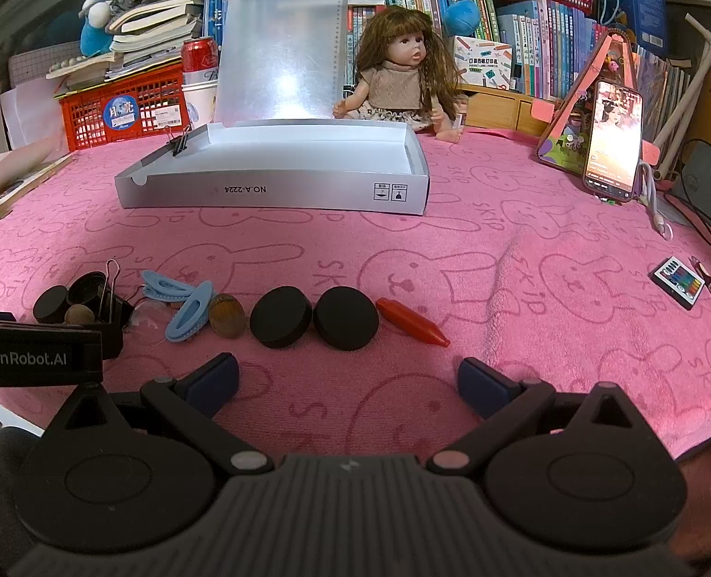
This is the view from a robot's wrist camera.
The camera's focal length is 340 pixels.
**Question:** Looking at this photo, what's the depth of the open silver box at pixel (272, 191), in inches? Roughly is fine. Tell me briefly.
**Answer:** Depth: 11 inches.

**Question:** Measure how far pixel (239, 163) and the doll at pixel (404, 70) are from each other. (in inches) Roughly is fine. Tell me briefly.
**Answer:** Straight line: 13 inches.

**Question:** What's nearer the camera in this picture, the doll at pixel (404, 70) or the stand at pixel (566, 127)? Tell me briefly.
**Answer:** The stand is closer.

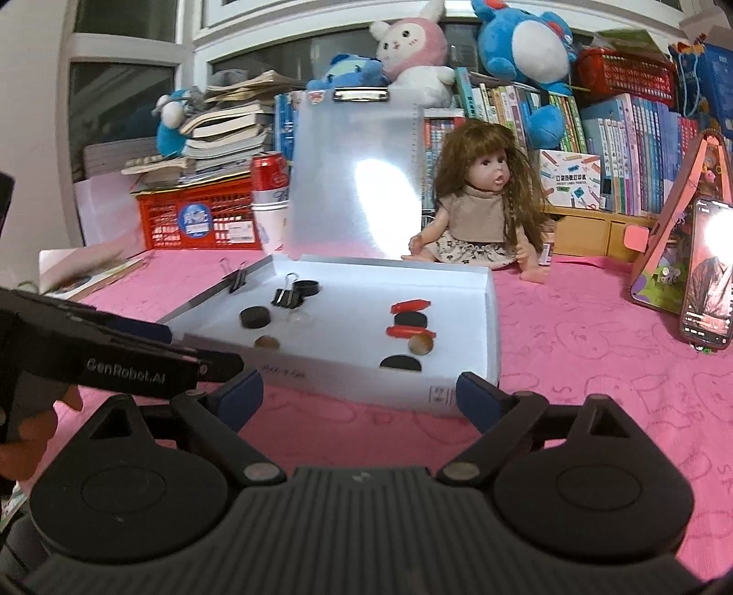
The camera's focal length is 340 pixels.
**Question:** Looking at this photo, what's the depth of the black binder clip at pixel (284, 298), in inches? Roughly is fine. Tell me briefly.
**Answer:** Depth: 15 inches.

**Question:** Measure how far pixel (369, 90) and the black binder clip at pixel (284, 298) are from each other. (in inches) Roughly is fine. Tell me briefly.
**Answer:** Straight line: 16 inches.

**Question:** What's nearer the camera in this picture, pixel (83, 157) or pixel (598, 284)? Tell me briefly.
**Answer:** Pixel (598, 284) is closer.

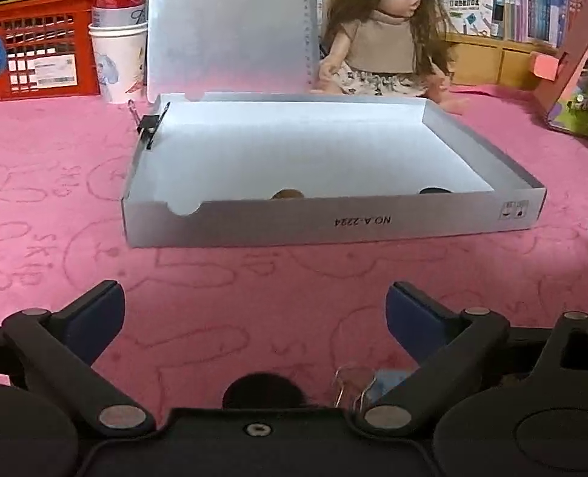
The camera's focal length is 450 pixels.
**Question:** Looking at this photo, what's the depth of the flat grey cardboard box at pixel (322, 220), in inches? Roughly is fine. Tell me briefly.
**Answer:** Depth: 11 inches.

**Question:** Measure how far the black binder clip at pixel (152, 126) and the flat grey cardboard box at pixel (322, 220) are from each other. (in inches) Roughly is fine. Tell me briefly.
**Answer:** Straight line: 7 inches.

**Question:** What's nearer the camera in this picture, pixel (56, 48) or the black binder clip at pixel (152, 126)? Tell me briefly.
**Answer:** The black binder clip at pixel (152, 126) is closer.

